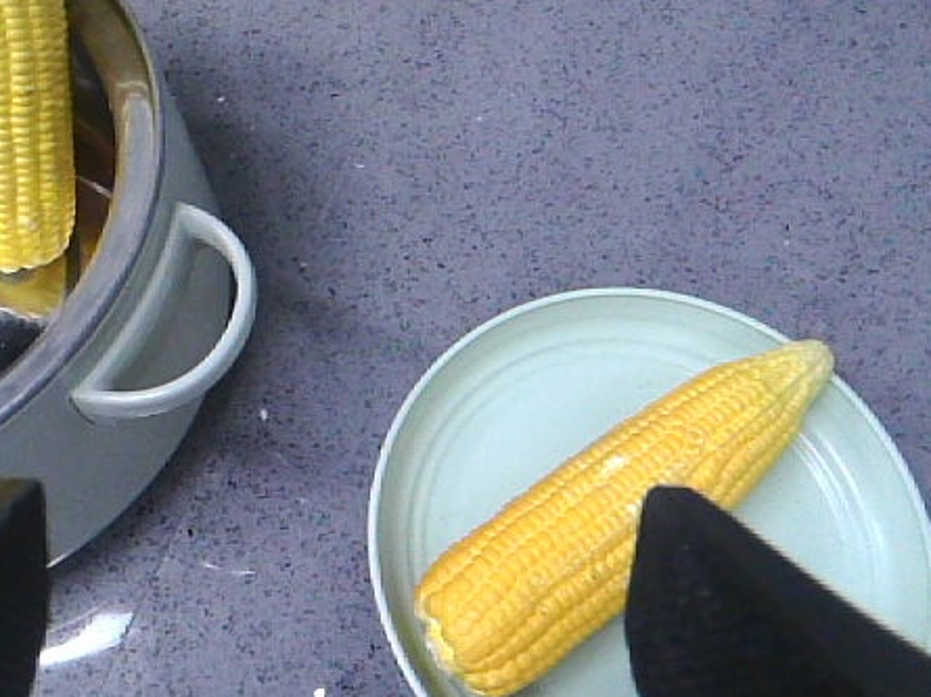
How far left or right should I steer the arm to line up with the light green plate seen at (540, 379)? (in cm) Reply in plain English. To be in line with the light green plate seen at (540, 379), the fingertips should slide 7.9 centimetres to the right.
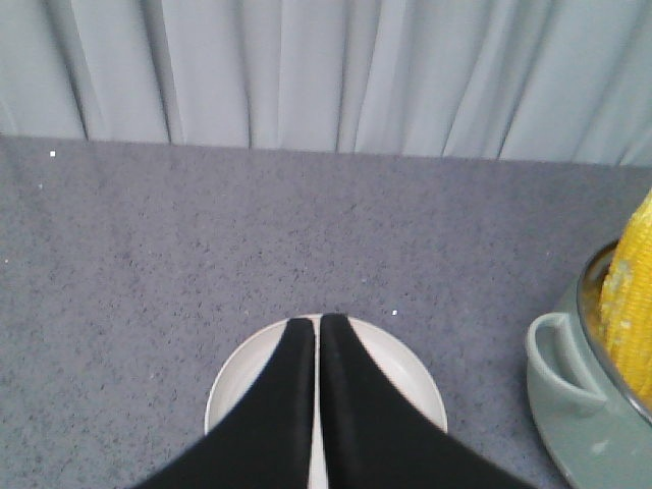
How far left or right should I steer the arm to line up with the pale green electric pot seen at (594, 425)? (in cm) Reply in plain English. To be in line with the pale green electric pot seen at (594, 425), the fingertips should slide 19.1 centimetres to the right.
